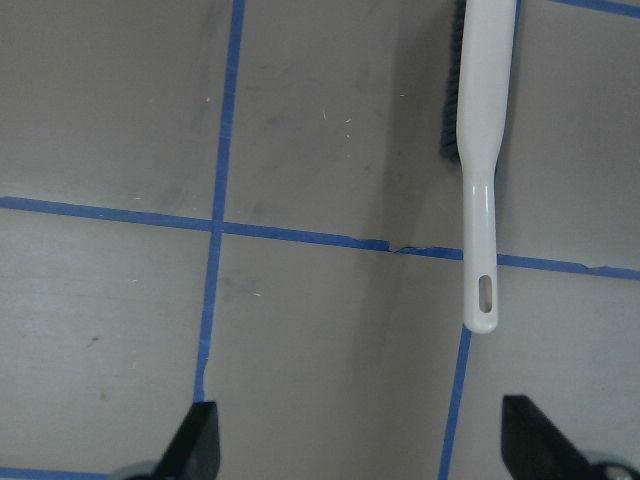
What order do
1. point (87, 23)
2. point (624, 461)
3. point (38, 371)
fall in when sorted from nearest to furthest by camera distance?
point (87, 23), point (38, 371), point (624, 461)

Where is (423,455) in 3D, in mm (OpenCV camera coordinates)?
(98, 205, 443)

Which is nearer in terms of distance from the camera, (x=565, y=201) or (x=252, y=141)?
(x=252, y=141)

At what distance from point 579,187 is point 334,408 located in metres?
0.305

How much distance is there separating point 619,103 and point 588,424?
0.309 meters

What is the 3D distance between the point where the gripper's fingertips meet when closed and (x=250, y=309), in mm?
261

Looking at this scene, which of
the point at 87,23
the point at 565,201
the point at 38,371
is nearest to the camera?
the point at 87,23

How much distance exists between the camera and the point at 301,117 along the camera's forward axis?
396 mm

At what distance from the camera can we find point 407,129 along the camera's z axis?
407 mm

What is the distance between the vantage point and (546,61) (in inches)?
16.16

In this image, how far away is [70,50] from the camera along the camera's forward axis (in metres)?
0.372

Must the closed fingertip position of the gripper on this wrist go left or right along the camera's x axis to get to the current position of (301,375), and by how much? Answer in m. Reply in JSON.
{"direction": "left", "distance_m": 0.030}

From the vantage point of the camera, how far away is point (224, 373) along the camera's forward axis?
0.415m

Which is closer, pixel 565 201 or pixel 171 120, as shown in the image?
pixel 171 120

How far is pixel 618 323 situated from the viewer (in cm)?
44.7

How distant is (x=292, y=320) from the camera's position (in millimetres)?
416

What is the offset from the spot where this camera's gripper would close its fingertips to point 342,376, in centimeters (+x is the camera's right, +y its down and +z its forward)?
(0.7, 6.6, 26.6)

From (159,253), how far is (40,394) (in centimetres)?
16.2

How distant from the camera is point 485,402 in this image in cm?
44.3

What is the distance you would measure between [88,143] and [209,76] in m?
0.114

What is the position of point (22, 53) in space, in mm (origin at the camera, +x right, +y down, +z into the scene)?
(-239, -151, 369)

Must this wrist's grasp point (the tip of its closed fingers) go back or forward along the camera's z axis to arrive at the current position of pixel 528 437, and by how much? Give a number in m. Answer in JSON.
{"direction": "back", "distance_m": 0.035}

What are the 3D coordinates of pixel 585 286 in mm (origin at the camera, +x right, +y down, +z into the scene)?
(251, 43, 440)

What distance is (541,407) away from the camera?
17.70 inches

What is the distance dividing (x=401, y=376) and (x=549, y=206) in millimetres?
208
